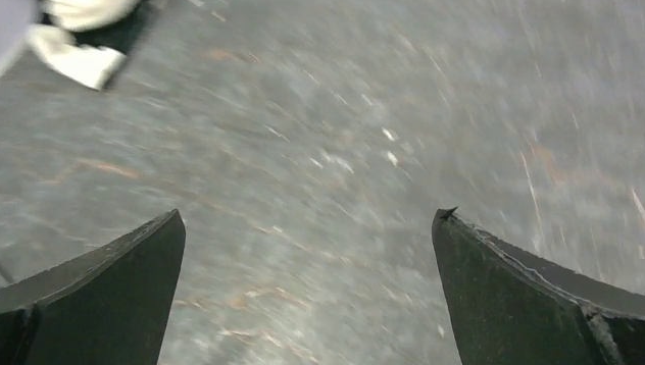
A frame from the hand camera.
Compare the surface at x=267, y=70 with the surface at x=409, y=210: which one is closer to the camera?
surface at x=409, y=210
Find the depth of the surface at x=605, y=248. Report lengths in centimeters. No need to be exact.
36
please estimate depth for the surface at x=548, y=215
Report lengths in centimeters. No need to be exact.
38
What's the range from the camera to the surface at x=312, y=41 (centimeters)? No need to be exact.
49
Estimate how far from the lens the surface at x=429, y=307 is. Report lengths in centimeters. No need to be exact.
37
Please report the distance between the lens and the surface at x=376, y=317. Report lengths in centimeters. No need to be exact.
38
